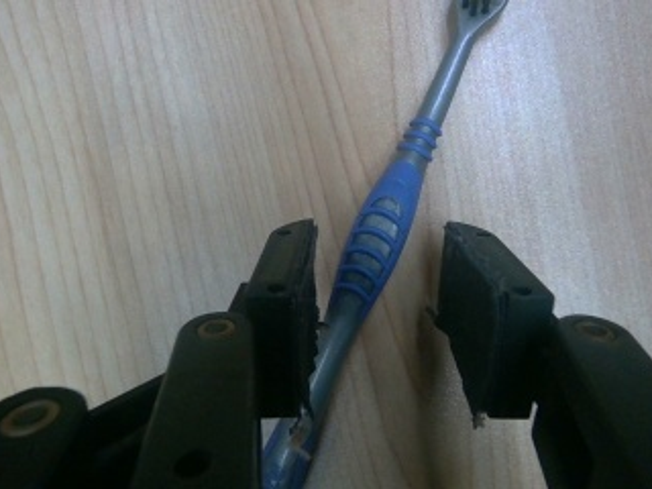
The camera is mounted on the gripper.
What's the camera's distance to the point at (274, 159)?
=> 11.9 cm
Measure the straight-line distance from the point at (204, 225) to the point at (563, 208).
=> 9.3 cm
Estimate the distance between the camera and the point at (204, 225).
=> 12.2 cm
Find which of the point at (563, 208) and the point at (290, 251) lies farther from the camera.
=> The point at (563, 208)
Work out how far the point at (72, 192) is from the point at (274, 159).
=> 6.0 cm
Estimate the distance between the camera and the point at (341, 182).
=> 11.6 cm
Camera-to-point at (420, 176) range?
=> 11.1 cm
